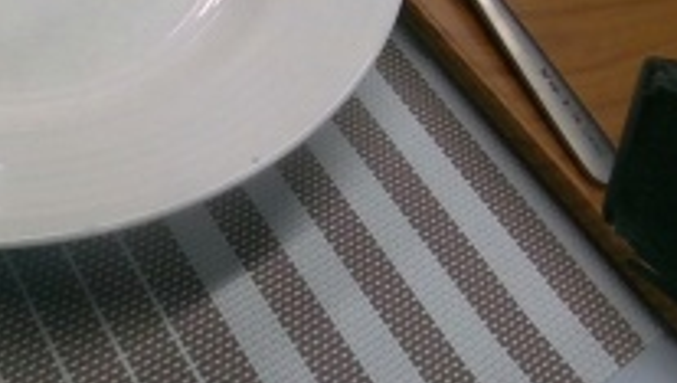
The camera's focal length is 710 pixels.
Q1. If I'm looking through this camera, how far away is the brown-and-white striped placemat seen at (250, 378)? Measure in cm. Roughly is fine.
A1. Depth: 16 cm.

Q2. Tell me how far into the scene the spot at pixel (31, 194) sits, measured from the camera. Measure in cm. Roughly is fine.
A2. 13 cm, roughly.

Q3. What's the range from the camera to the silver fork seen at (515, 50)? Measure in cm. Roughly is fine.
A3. 22 cm or so.

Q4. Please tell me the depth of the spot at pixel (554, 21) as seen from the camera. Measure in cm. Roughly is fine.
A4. That's 24 cm.

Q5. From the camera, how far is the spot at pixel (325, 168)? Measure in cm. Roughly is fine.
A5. Close to 19 cm.

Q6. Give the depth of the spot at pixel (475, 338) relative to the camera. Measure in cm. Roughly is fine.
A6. The depth is 18 cm.

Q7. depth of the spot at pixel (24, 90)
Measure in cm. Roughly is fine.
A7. Around 17 cm.

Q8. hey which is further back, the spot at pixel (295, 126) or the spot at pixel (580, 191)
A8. The spot at pixel (580, 191), it's more distant.

